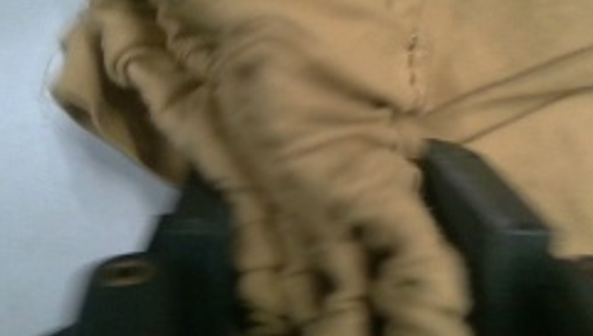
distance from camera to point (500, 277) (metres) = 0.070
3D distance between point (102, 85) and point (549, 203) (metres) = 0.083
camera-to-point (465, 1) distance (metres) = 0.114
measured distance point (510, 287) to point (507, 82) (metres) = 0.050
